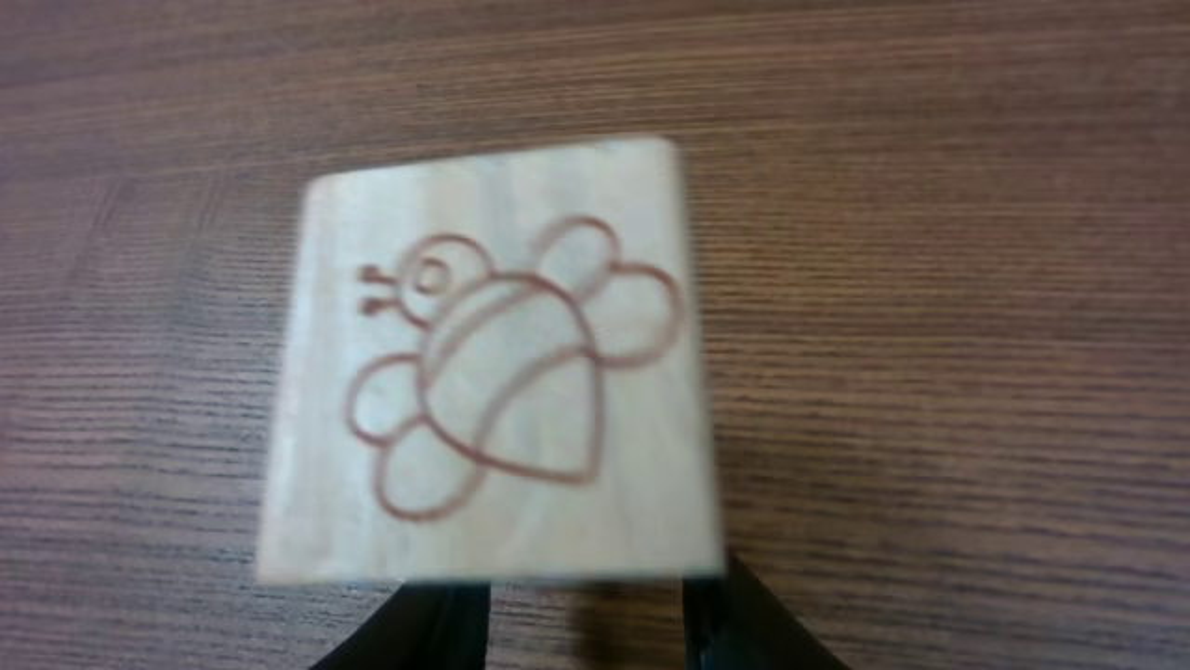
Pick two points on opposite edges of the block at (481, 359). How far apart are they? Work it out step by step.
Actual size ≈ 3.4 cm
Edges: (473, 157), (490, 577)
Size in pixels = sqrt((490 - 473)^2 + (577 - 157)^2) = 420 px
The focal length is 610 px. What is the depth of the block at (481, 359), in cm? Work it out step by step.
Distance from the camera = focal length * actual size / size in pixels = 610 * 3.4 / 420 = 4.9 cm
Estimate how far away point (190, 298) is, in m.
0.161
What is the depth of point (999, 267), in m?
0.132
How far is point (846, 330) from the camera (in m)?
0.131
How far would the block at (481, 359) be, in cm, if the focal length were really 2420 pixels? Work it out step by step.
Distance from the camera = focal length * actual size / size in pixels = 2420 * 3.4 / 420 = 19.6 cm
